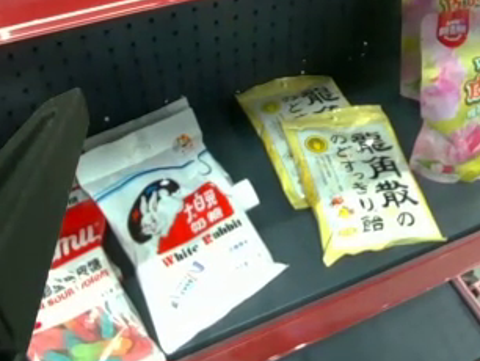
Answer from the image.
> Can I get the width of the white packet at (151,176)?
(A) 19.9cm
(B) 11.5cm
B
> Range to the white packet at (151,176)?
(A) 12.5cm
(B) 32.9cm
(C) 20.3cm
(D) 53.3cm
D
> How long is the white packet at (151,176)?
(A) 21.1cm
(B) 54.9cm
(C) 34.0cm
A
